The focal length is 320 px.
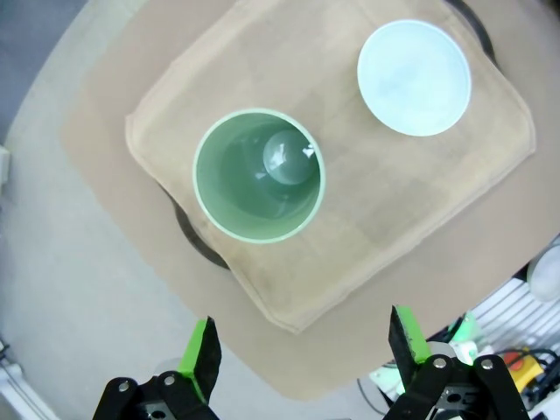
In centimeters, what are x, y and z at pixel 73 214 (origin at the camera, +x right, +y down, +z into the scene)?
(-112.7, 0.0, 149.4)

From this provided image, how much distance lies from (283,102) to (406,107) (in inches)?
5.33

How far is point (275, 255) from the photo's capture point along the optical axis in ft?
1.266

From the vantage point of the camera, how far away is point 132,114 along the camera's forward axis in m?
0.372

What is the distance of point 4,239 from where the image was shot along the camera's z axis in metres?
1.708

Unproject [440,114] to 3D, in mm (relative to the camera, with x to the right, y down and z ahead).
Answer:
(151, -95, 263)

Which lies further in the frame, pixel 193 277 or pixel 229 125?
pixel 193 277

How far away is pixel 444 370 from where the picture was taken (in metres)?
0.083

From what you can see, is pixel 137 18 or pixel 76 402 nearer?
pixel 137 18

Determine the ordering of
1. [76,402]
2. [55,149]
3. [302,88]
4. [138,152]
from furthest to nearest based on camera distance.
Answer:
[76,402] → [55,149] → [138,152] → [302,88]

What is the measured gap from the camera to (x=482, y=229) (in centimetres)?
33.9

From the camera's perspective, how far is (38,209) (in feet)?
5.090

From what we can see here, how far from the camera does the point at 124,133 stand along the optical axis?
1.253 feet

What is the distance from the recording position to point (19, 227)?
1.631m

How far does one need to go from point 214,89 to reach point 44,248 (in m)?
1.946

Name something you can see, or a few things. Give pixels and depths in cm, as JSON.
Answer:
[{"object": "beige mat", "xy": [332, 219], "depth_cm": 36.4}, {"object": "pale green tumbler", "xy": [258, 174], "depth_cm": 34.1}, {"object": "light blue bowl", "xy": [413, 76], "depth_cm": 26.0}]

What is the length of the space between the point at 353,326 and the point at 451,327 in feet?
0.808

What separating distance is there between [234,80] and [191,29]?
93 millimetres
